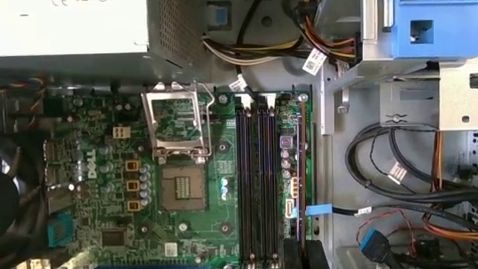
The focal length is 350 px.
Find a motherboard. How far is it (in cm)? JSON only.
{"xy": [171, 209], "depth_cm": 32.0}
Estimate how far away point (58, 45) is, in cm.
17.3
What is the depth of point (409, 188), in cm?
31.9
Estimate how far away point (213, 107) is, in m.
0.315
